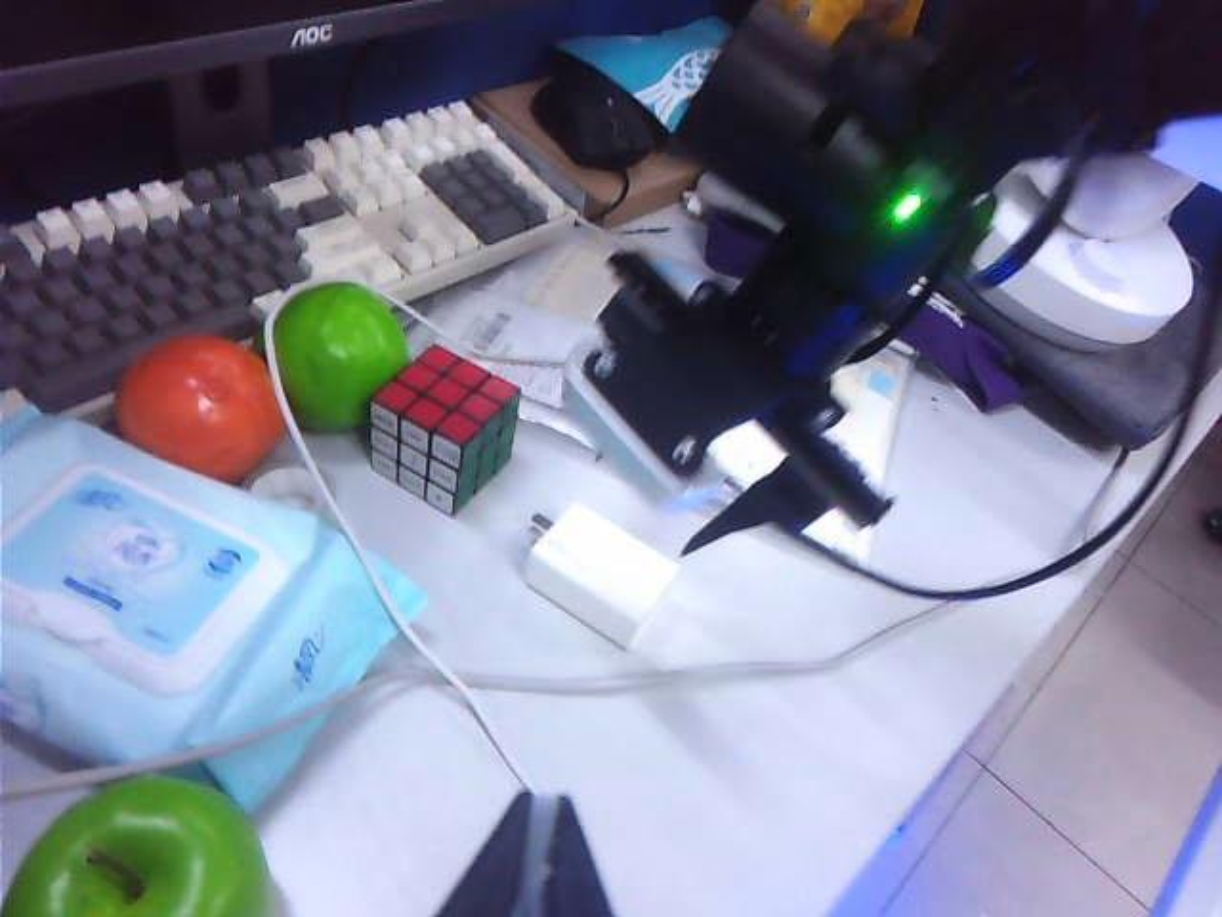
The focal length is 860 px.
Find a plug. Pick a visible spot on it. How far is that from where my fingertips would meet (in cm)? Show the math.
Where the fingertips would meet: at (542, 808), depth ≈ 9.5 cm
Plug: at (587, 564), depth ≈ 44.5 cm
Ahead = object depth - fingertip depth = 44.5 - 9.5 = 35.0 cm
Right of the fingertips ≈ -1.2 cm
Down from the fingertips ≈ 1.6 cm
Total distance = √(ahead² + right² + down²) = √(35.0² + (-1.2)² + 1.6²) = 35.1 cm
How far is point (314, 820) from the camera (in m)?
0.367
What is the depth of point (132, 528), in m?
0.387
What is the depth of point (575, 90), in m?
0.724
